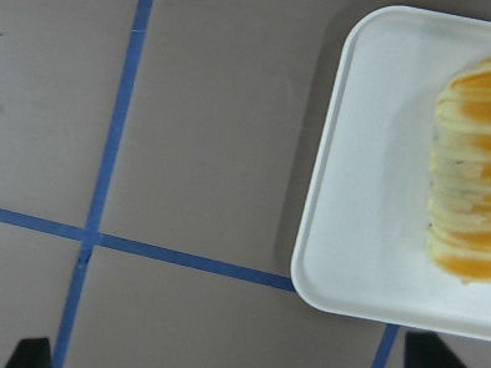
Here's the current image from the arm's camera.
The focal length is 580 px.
The left/right gap between the gripper fingers and the plate located at 360,260 measures 11.8 cm right.
The distance between the lens and the plate located at 360,260 is 42.3 cm.
